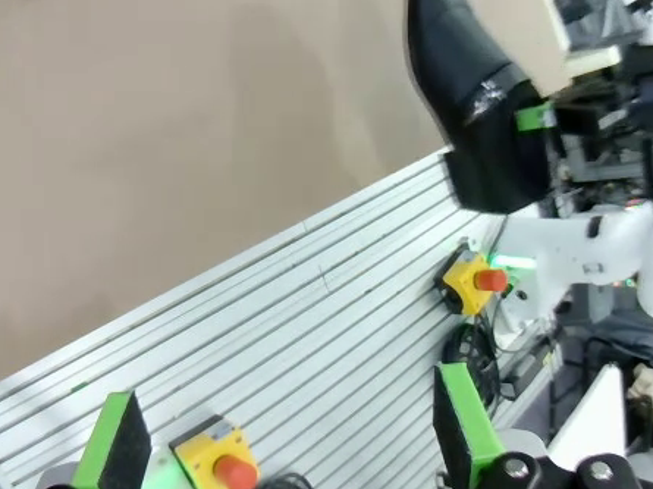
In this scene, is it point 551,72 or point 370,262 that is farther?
point 551,72

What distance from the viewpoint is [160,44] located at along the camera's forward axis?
43.4 cm

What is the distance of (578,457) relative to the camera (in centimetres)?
100.3

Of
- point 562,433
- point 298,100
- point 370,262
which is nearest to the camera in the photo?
point 298,100

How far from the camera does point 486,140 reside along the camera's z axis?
19.31 inches

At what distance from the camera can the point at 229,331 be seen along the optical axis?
632 millimetres

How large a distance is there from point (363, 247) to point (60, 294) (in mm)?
462

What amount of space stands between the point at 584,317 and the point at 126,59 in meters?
2.056

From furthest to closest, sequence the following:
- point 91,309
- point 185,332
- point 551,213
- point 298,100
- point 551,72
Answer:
1. point 551,213
2. point 551,72
3. point 185,332
4. point 298,100
5. point 91,309

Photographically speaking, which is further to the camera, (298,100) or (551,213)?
(551,213)

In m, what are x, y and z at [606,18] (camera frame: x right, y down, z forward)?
(2.098, -1.643, 3.316)

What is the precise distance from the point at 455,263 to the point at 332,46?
17.28 inches

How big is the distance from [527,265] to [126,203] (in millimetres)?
693

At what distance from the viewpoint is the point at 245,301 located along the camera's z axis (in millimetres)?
645

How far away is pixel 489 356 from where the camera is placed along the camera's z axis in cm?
91.1

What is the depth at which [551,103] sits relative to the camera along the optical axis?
0.476 meters

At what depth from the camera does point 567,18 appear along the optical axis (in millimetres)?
2325

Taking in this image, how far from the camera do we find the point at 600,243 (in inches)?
30.59

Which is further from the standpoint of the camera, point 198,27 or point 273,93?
point 273,93

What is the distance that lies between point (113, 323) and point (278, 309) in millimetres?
213

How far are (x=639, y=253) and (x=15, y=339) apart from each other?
2.697 feet

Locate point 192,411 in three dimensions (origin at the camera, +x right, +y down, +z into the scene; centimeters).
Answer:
(-15.6, 20.0, 59.9)

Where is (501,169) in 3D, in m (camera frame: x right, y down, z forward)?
(0.172, -0.073, 0.502)
